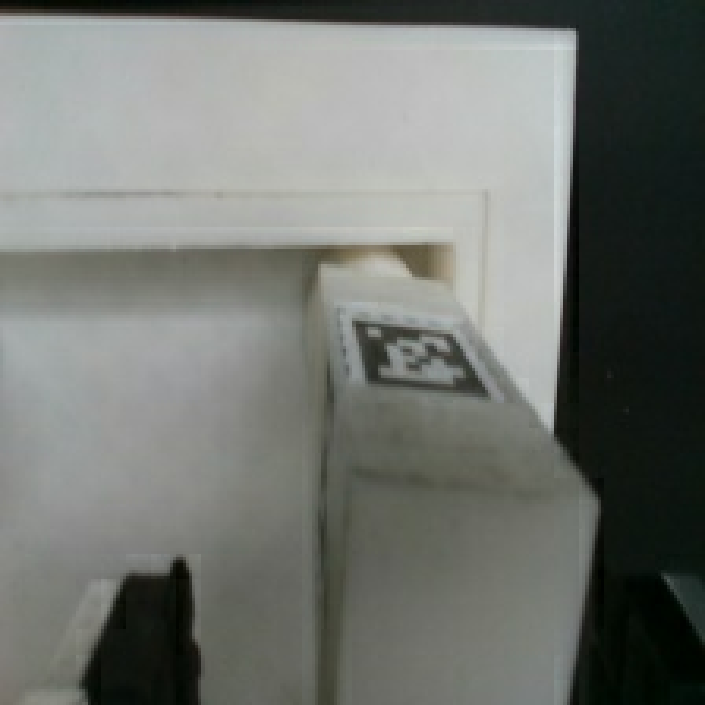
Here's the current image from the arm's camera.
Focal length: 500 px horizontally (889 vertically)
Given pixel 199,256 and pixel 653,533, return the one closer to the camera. pixel 199,256
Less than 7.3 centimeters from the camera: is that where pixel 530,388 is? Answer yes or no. No.
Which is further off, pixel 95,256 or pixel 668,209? pixel 668,209
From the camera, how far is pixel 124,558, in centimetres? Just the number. 14.8
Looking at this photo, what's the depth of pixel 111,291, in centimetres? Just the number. 13.5
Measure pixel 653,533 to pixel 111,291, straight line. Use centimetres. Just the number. 17.9
